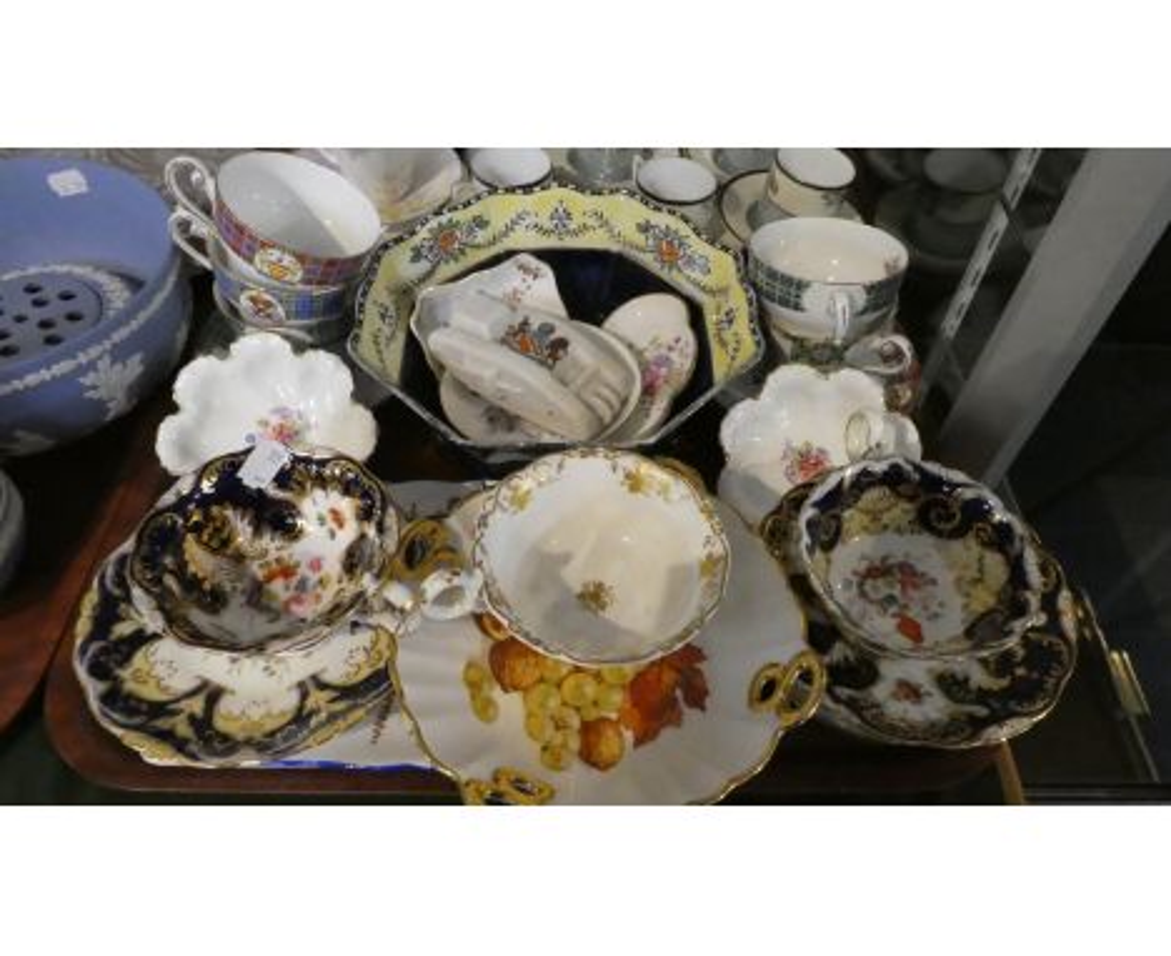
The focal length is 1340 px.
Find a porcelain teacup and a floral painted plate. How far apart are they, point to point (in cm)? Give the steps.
Porcelain teacup: at (263, 549), depth ≈ 64.4 cm
Floral painted plate: at (649, 704), depth ≈ 61.2 cm
Difference in the image plane ≈ 19.6 cm
Depth difference = 64.4 - 61.2 = 3.2 cm
Total distance = sqrt(difference in the image plane^2 + depth difference^2) = sqrt(19.6^2 + 3.2^2) = 19.9 cm
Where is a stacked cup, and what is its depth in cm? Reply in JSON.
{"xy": [276, 239], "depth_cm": 75.2}
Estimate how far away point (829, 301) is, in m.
0.714
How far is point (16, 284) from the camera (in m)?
0.766
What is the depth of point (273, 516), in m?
0.643
